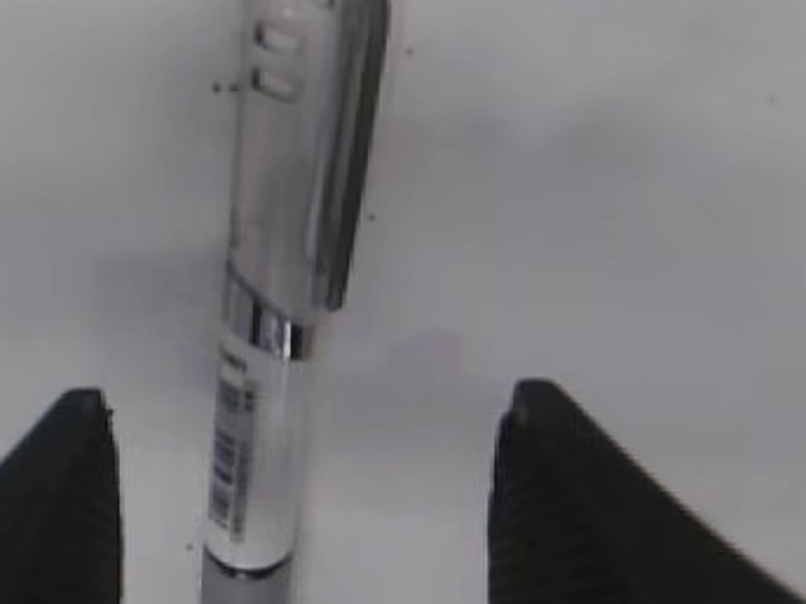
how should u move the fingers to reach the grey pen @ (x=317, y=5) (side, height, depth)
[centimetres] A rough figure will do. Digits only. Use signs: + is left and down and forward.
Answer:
(0, -4, 2)
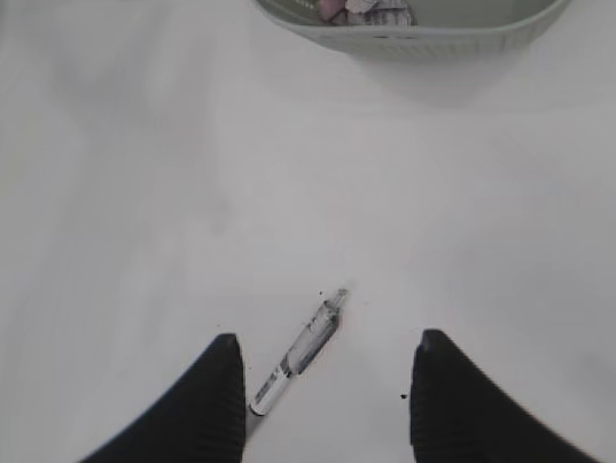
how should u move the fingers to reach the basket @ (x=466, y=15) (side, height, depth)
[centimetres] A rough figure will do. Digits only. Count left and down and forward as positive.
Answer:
(-8, -5, 23)
